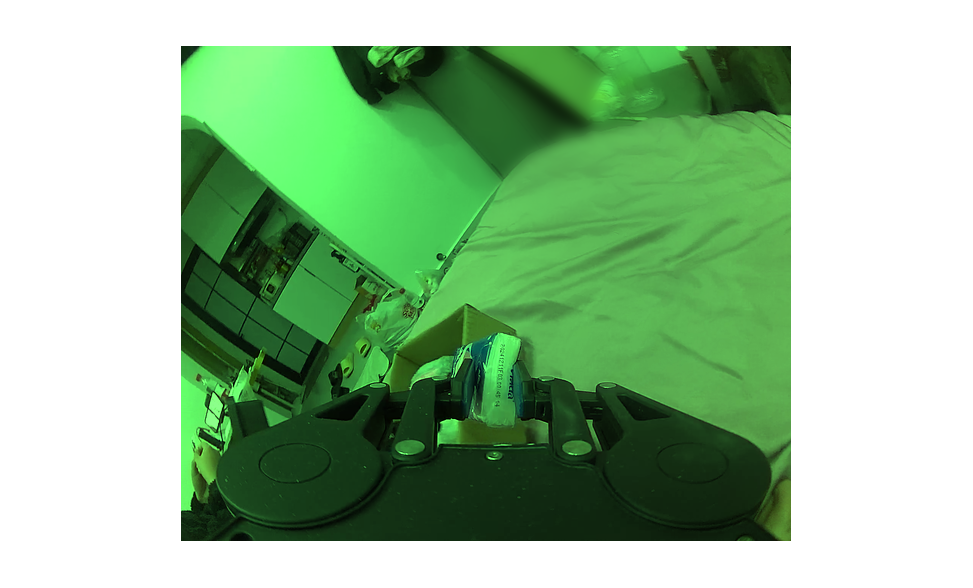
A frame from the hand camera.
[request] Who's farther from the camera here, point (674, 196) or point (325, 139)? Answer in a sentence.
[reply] In terms of distance to the camera, between point (674, 196) and point (325, 139) the larger belongs to point (325, 139).
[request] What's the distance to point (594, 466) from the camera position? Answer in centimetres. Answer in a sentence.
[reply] Point (594, 466) appears at a camera distance of 5.1cm.
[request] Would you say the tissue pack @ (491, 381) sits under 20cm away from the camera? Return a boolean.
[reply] true
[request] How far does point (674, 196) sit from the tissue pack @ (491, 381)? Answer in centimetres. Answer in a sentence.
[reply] As the crow flies, the tissue pack @ (491, 381) to point (674, 196) is 32.1cm.
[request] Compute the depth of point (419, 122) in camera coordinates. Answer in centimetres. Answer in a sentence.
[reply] The distance between the lens and point (419, 122) is 127.8cm.
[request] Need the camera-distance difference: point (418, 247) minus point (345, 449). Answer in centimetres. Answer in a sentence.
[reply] Point (418, 247) is more remote from the camera than point (345, 449) by 138.3cm.
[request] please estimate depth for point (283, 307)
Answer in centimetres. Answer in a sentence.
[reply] Point (283, 307) is at a depth of 191.1cm.
